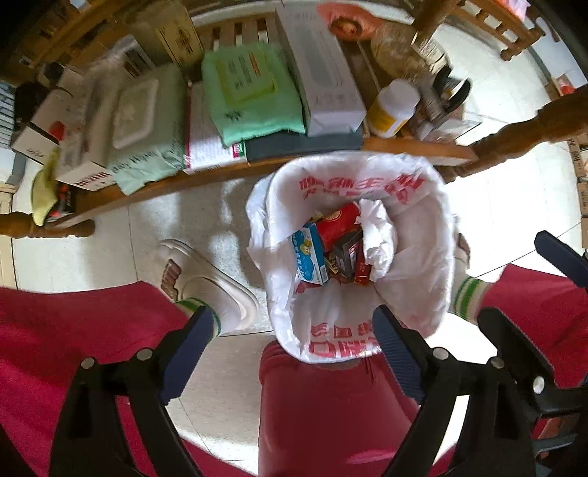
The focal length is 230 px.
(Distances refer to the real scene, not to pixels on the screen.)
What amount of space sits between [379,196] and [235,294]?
316 mm

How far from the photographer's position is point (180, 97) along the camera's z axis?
0.753 feet

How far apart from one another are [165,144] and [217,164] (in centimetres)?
7.3

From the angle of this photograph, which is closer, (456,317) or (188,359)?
(188,359)

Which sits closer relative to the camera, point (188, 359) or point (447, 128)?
point (188, 359)

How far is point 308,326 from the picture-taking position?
0.281m

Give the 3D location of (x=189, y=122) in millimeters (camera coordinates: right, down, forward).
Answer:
(-140, -170, 250)

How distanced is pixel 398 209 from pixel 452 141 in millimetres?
163

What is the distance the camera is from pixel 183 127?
246 mm

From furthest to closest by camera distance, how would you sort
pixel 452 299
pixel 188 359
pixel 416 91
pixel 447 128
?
pixel 452 299, pixel 447 128, pixel 416 91, pixel 188 359

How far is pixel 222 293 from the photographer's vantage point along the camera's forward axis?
0.401 metres

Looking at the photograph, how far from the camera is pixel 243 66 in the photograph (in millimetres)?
205

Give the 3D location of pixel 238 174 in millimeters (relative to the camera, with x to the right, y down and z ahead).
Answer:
(-73, -98, 292)

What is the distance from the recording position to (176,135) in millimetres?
232

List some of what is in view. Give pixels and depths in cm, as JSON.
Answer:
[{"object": "yellow-labelled bottle", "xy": [393, 110], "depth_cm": 20.8}, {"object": "white box", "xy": [323, 73], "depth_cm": 20.6}, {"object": "green wipes pack", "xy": [254, 95], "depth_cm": 21.2}, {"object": "red pack", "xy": [336, 224], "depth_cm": 35.6}, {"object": "blue box", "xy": [309, 257], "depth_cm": 38.8}, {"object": "low wooden shelf", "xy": [228, 169], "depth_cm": 26.9}]

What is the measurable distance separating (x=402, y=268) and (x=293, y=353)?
0.673 feet

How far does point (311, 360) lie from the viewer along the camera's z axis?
228 mm

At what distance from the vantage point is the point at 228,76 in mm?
207
